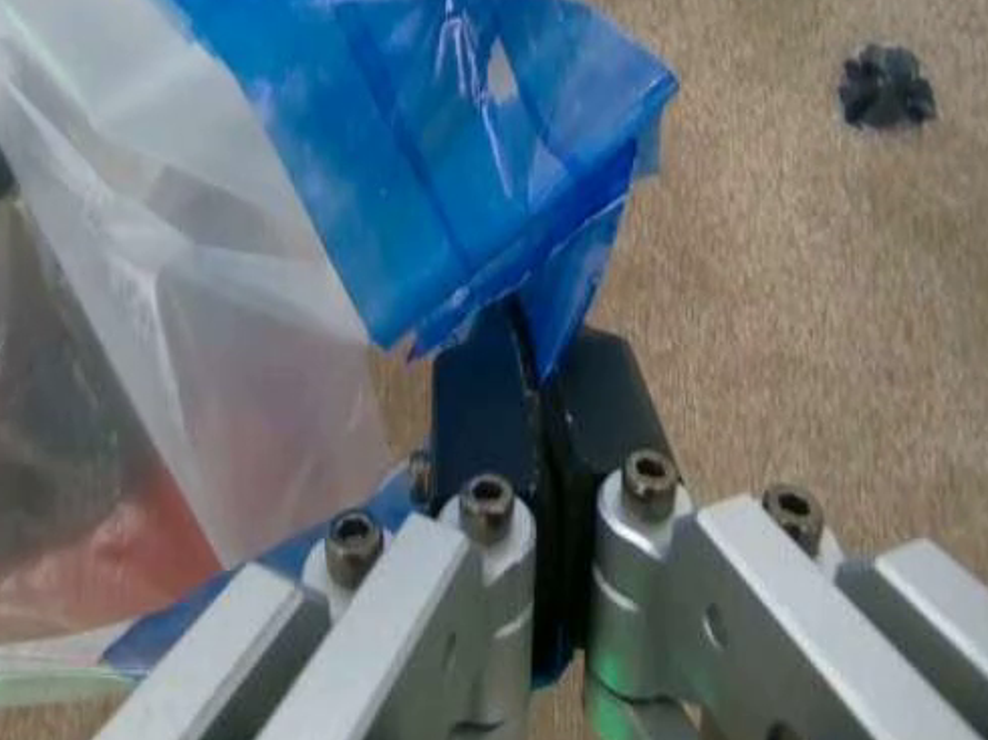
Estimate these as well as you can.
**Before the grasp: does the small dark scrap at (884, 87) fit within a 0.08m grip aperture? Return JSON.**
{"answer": true}

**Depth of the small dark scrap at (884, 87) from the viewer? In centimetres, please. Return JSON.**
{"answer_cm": 42.0}

